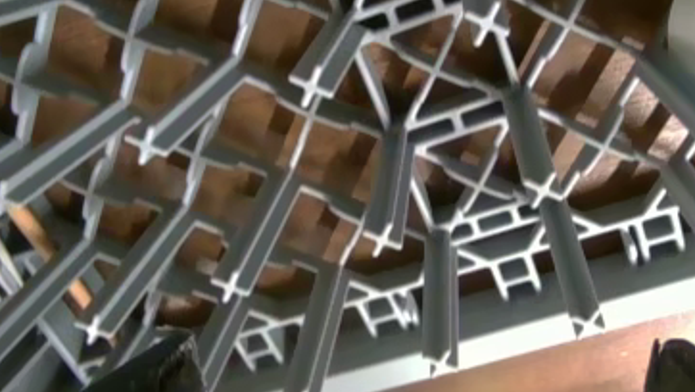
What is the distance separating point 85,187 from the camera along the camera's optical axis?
0.966 ft

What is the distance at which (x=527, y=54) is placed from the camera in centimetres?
24.5

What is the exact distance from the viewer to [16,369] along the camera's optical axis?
323 millimetres

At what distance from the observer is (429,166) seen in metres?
0.273

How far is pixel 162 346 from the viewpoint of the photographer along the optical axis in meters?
0.091

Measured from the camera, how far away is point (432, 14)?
9.13 inches

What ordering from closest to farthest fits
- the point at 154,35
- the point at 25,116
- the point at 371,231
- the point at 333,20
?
the point at 371,231 < the point at 333,20 < the point at 154,35 < the point at 25,116

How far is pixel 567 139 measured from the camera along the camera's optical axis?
0.261 metres

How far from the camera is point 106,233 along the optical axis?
31.8 cm

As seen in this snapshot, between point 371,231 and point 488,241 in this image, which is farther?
point 488,241

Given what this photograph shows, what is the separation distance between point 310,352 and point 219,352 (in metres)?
0.052

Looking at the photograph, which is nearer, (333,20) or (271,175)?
(333,20)

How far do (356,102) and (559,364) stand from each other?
0.181 meters

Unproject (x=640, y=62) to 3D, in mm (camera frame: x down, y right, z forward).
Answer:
(-50, 111, 221)

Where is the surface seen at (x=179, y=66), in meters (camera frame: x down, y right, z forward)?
(-0.057, -0.072, 0.278)

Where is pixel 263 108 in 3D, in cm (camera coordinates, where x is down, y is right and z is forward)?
(-3.9, -3.6, 28.1)

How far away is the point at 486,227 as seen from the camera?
275 millimetres

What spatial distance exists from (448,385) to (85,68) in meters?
0.240

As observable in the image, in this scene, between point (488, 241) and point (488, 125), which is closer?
point (488, 125)

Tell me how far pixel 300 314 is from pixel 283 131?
90mm

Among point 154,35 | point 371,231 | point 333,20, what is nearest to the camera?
point 371,231

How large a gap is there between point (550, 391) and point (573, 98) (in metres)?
0.169

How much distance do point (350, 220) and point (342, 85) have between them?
0.058 metres
